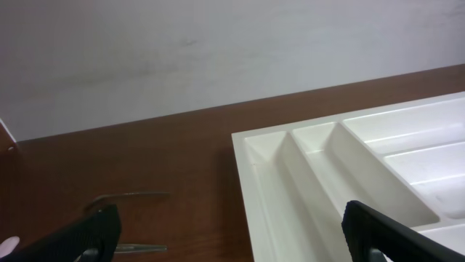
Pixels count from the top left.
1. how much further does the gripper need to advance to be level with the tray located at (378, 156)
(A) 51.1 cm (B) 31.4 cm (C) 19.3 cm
(C) 19.3 cm
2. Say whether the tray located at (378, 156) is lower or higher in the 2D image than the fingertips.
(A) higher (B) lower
(A) higher
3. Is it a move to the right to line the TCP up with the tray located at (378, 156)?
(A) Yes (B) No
(A) Yes
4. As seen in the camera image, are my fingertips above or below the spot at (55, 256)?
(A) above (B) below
(A) above
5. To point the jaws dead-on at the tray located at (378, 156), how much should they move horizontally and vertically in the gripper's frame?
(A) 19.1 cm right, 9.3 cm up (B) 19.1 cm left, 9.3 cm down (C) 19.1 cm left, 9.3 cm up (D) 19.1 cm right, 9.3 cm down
(D) 19.1 cm right, 9.3 cm down
